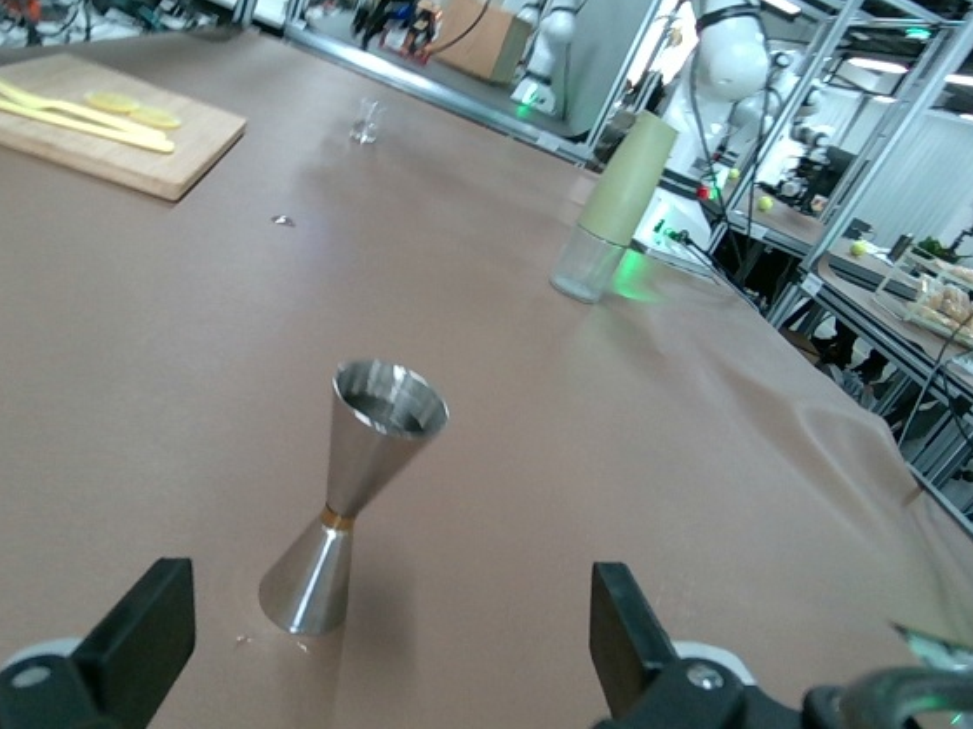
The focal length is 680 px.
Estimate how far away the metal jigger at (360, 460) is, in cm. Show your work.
Real span: about 12.5 cm
Edges: (279, 623), (406, 369)
Apparent span = sqrt((406 - 279)^2 + (623 - 369)^2) = 284 px
Depth = focal length * real span / apparent span = 680 * 12.5 / 284 = 29.9 cm
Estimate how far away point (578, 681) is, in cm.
32.4
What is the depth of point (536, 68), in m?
3.086
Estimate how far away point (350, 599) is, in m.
0.316
